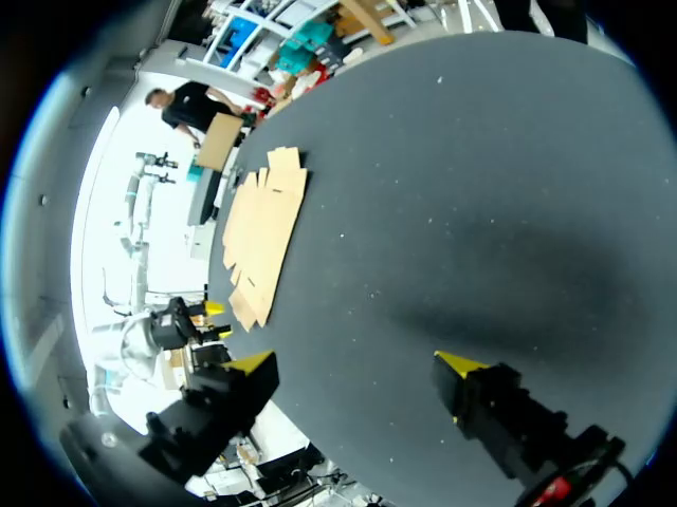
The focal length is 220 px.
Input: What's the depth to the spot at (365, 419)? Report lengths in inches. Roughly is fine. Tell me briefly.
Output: That's 9 inches.
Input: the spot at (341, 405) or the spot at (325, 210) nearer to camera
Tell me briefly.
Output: It looks like the spot at (341, 405) is nearer.
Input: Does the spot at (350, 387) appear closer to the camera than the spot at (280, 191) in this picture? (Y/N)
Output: Y.
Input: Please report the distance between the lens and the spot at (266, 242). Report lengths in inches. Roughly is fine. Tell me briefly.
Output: 16 inches, roughly.
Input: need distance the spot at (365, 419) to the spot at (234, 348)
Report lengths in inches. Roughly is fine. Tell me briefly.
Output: Roughly 17 inches in a straight line.
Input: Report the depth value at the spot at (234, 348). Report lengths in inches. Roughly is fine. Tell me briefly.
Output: 20 inches.
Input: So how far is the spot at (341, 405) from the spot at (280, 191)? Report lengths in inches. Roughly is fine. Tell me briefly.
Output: It's about 14 inches.
